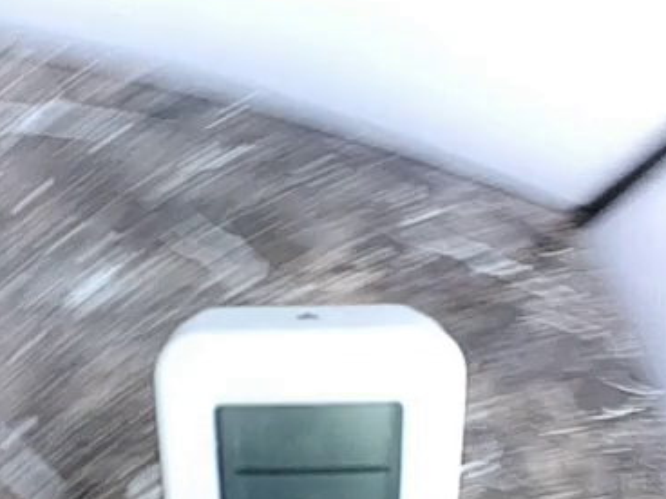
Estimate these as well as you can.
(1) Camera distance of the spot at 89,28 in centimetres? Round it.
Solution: 52 centimeters
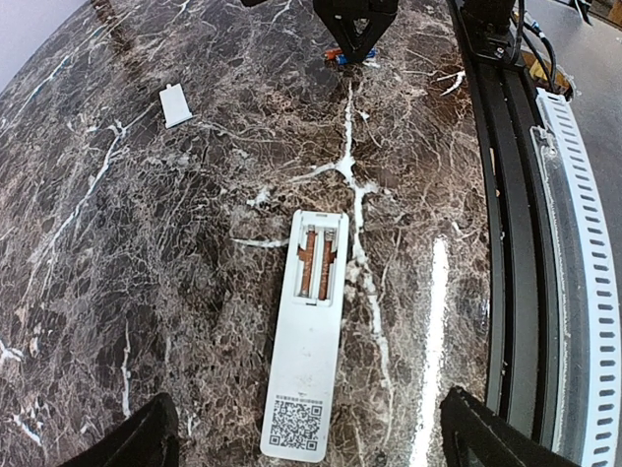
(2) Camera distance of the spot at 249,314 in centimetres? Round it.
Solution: 21 centimeters
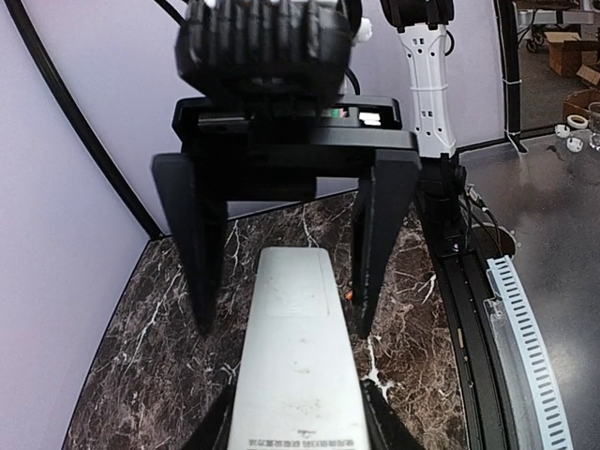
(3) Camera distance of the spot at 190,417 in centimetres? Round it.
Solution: 42 centimeters
